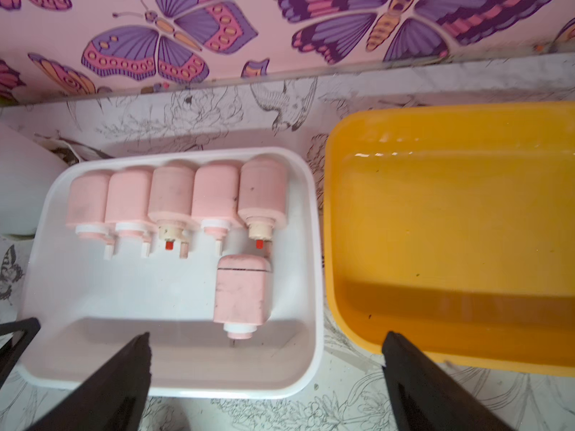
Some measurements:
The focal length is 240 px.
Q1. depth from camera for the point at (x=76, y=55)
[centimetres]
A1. ~37.7 cm

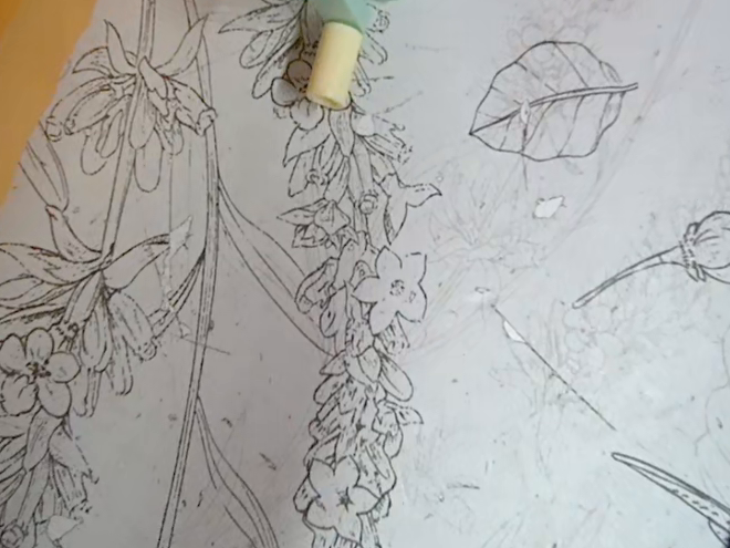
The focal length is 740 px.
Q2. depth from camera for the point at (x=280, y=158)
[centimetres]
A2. ~20.4 cm

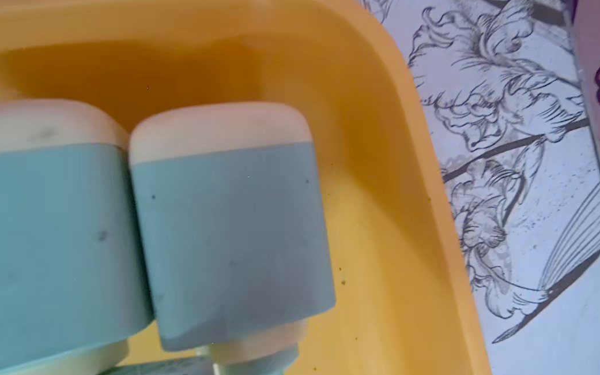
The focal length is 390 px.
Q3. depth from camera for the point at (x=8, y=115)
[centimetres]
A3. ~11.0 cm

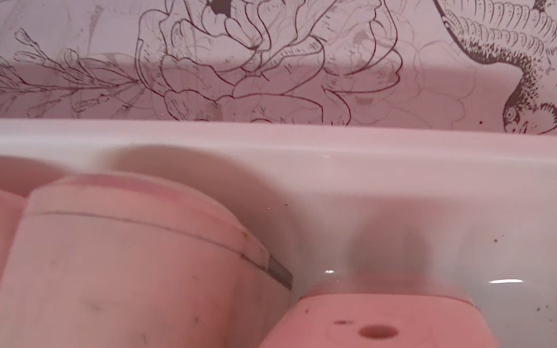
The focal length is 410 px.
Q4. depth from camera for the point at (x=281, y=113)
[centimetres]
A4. ~21.4 cm

